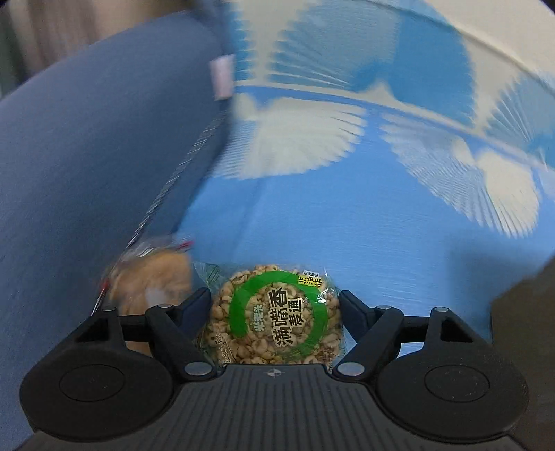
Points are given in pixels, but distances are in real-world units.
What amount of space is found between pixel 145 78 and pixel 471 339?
23.9 cm

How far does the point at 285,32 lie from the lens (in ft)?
0.829

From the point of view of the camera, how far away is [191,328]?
0.331ft

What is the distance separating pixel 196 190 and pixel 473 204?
298 millimetres

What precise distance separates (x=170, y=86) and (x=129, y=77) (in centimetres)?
4.5

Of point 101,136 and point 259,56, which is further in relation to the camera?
point 259,56

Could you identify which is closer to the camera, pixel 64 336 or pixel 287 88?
pixel 64 336

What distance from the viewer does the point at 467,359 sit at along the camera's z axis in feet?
0.162

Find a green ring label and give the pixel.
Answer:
(274, 317)

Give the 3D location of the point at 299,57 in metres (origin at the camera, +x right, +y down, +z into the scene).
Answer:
(0.030, -0.224, 0.275)

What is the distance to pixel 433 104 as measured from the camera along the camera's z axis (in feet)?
0.877

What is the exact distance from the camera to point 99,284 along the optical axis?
144 millimetres

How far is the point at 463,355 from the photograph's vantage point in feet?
0.168

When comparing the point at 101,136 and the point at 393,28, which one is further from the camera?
the point at 393,28

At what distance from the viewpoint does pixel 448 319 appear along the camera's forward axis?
0.076 metres

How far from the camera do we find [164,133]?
0.623ft

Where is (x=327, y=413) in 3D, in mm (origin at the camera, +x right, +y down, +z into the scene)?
(11, 36, 42)

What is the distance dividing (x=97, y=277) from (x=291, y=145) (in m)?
0.229
